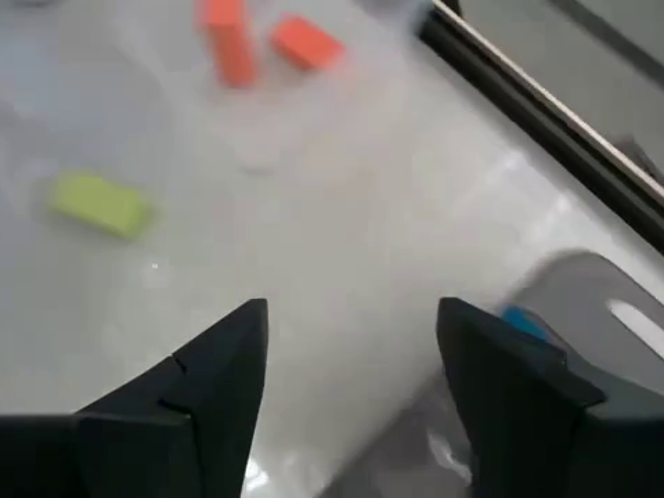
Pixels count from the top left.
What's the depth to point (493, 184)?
About 325 millimetres from the camera.
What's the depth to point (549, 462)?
About 67 millimetres from the camera.
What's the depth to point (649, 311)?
About 297 millimetres from the camera.
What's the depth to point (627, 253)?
About 310 millimetres from the camera.
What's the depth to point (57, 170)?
About 322 millimetres from the camera.
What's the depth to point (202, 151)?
About 329 millimetres from the camera.
